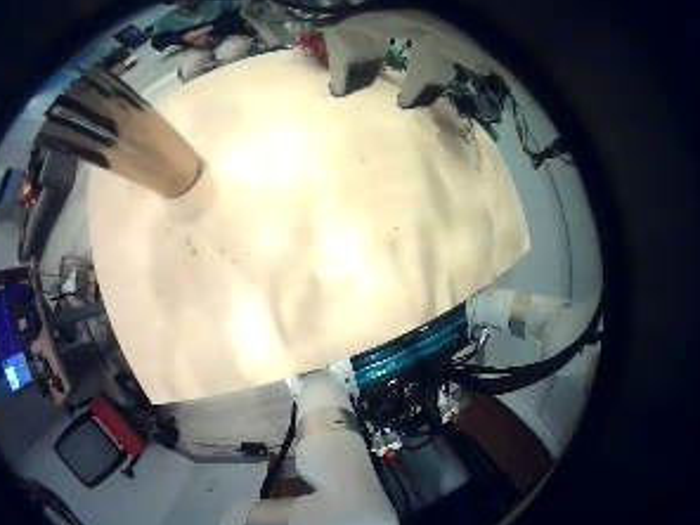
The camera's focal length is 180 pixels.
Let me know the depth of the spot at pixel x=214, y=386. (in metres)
0.216 metres
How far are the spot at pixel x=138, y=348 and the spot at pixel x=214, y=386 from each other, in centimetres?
20.7 centimetres
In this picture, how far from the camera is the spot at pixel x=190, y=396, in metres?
0.195 metres
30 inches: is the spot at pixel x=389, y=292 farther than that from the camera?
no
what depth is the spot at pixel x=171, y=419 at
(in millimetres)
572 millimetres
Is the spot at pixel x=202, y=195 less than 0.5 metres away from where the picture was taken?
yes
